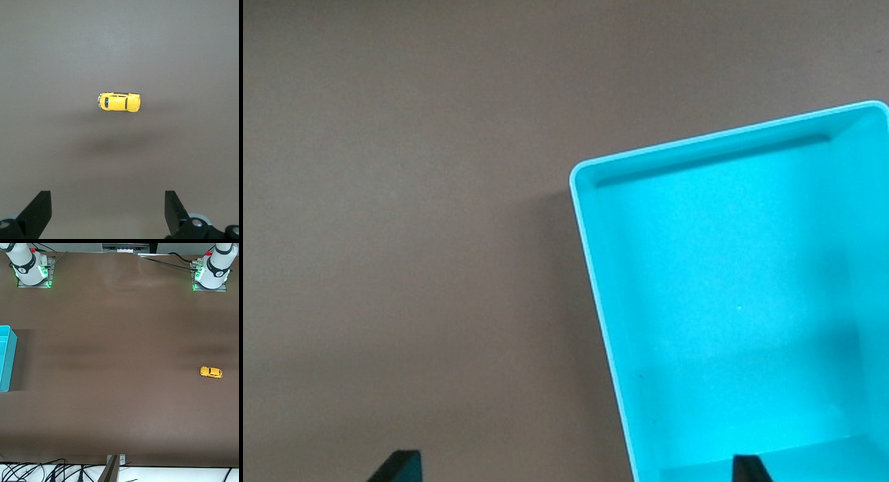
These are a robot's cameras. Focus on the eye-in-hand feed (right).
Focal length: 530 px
For the fingertips to be even with the bin at x=750, y=315, the arm must advance 34.3 cm.
To center on the bin at x=750, y=315, the arm must translate right.
